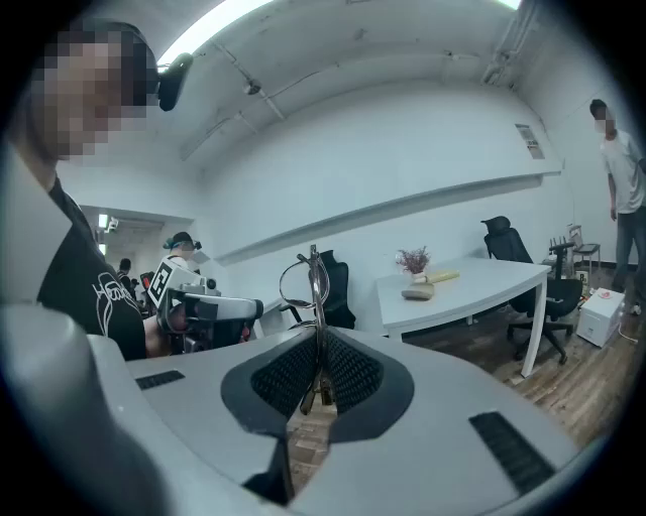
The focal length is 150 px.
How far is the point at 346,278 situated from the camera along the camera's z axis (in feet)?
4.769

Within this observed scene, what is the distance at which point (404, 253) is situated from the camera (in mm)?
1056

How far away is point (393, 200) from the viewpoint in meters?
1.347

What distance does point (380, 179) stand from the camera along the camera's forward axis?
53.81 inches

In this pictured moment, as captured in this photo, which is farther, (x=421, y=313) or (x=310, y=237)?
(x=310, y=237)

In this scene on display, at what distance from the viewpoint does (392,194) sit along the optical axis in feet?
4.402

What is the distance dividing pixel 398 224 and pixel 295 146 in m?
1.501

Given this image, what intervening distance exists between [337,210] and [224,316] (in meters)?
1.468

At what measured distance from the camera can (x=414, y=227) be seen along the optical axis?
4.683ft

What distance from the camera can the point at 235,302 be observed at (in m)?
0.173

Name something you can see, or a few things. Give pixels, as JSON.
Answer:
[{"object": "black office chair", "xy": [503, 239]}, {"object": "white worktop", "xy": [475, 285]}, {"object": "thin wire-framed glasses", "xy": [306, 275]}]

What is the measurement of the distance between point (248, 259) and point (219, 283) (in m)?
0.726

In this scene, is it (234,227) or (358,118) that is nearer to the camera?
(358,118)

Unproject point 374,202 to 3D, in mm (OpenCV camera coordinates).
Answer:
(510, -520, 1394)

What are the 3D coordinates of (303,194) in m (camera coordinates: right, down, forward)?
(-0.210, -0.677, 1.601)

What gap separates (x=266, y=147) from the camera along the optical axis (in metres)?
1.720

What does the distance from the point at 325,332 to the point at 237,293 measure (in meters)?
2.493

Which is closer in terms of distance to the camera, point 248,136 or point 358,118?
point 358,118
